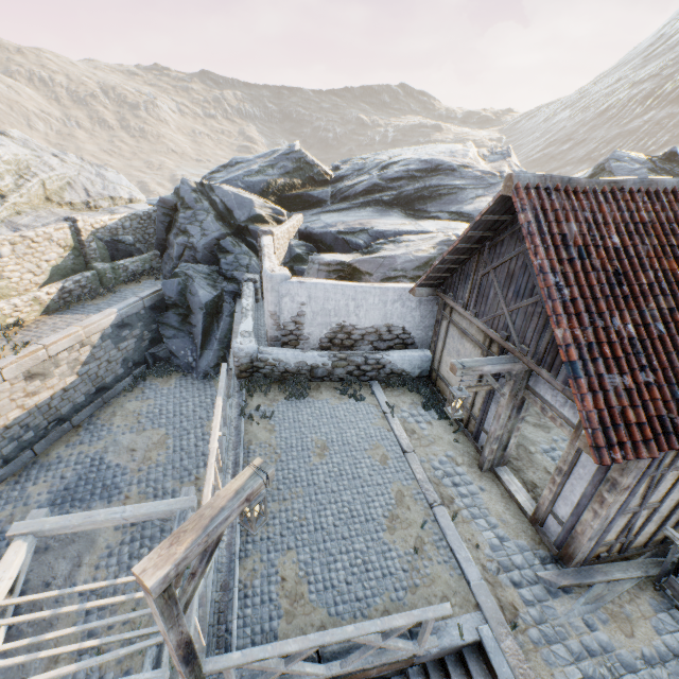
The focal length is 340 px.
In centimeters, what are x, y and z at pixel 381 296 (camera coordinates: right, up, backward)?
(121, 124, -982)

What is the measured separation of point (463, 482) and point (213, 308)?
1299cm

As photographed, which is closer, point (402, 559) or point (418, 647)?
point (418, 647)

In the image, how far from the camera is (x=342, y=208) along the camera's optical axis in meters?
21.3

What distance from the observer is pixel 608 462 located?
420 centimetres

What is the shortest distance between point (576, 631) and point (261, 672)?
15.4ft

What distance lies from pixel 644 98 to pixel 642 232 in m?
103

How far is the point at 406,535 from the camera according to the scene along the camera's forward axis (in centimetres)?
636

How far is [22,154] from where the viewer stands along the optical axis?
20.0 m

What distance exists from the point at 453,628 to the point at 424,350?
6.79 metres

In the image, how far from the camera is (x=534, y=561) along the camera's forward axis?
19.8 feet

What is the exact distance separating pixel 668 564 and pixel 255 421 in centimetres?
840

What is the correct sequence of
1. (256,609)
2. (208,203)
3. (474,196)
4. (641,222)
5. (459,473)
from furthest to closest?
(474,196) → (208,203) → (459,473) → (641,222) → (256,609)

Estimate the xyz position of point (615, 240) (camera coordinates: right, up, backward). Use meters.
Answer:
(4.38, 1.57, -5.38)

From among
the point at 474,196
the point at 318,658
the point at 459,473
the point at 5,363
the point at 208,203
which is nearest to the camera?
the point at 318,658

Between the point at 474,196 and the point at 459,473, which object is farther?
the point at 474,196

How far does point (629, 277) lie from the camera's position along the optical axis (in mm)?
5203

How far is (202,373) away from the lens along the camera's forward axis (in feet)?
51.8

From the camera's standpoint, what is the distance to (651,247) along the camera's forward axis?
217 inches

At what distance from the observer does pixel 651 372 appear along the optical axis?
479cm

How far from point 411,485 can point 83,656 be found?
7.77 meters

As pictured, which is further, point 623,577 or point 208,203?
point 208,203

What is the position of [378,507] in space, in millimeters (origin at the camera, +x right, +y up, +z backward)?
(780, -3386, -6836)
